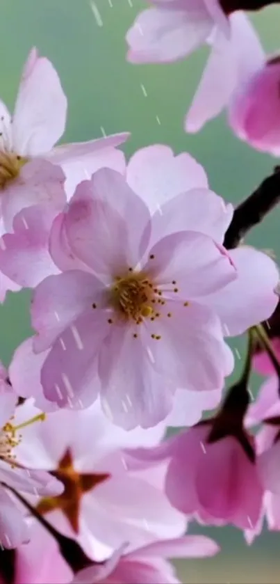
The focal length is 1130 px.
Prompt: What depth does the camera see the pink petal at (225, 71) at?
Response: approximately 154 millimeters

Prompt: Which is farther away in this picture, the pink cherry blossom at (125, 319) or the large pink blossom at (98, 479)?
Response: the large pink blossom

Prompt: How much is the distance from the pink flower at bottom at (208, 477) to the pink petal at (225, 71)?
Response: approximately 55 millimeters

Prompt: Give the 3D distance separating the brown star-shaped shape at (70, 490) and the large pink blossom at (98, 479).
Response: approximately 4 millimeters

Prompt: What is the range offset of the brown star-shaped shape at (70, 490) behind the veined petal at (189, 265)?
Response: approximately 30 millimeters

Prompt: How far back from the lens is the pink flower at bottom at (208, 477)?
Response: approximately 149 millimeters

